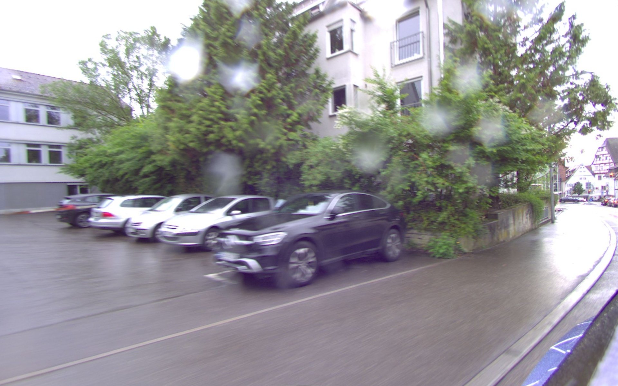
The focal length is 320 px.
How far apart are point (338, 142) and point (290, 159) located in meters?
1.68

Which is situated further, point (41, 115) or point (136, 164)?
point (41, 115)

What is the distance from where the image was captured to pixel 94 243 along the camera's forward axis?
400 inches

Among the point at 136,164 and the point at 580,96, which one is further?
the point at 136,164

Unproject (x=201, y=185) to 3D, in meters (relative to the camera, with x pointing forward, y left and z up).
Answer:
(15.23, 4.92, 0.19)

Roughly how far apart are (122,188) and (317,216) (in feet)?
65.4

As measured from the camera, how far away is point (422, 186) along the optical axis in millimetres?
7514

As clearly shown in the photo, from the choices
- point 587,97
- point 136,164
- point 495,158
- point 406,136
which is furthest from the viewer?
point 136,164

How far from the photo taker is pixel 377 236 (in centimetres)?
674

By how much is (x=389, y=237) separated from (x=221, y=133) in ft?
22.9

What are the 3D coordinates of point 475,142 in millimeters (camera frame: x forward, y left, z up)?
(7759, -4141, 1097)

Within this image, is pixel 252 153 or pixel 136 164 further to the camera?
pixel 136 164

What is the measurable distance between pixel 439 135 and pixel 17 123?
3302cm

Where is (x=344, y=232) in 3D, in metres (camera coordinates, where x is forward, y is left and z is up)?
(5.84, -0.72, -0.76)

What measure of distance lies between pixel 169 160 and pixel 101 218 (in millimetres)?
3407

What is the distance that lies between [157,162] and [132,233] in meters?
6.24

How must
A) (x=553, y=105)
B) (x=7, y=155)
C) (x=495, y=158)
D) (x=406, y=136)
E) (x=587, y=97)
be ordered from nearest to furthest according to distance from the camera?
(x=495, y=158) → (x=406, y=136) → (x=587, y=97) → (x=553, y=105) → (x=7, y=155)

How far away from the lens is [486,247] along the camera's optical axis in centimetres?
806

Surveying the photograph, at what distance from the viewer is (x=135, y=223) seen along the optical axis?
34.6 feet

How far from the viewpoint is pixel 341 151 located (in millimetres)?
9411

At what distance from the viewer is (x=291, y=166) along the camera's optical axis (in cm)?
1137

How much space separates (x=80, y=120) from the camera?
25.4m

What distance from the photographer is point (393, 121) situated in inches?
350
